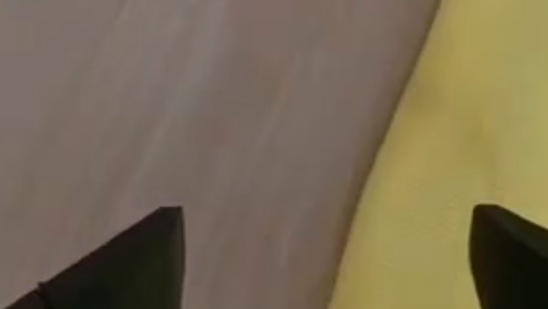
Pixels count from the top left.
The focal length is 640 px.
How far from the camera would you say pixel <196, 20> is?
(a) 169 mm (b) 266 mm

a

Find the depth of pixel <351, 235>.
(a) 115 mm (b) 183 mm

b

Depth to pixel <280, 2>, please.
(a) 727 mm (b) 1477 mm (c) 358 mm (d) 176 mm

d

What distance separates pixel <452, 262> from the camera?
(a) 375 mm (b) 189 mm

b

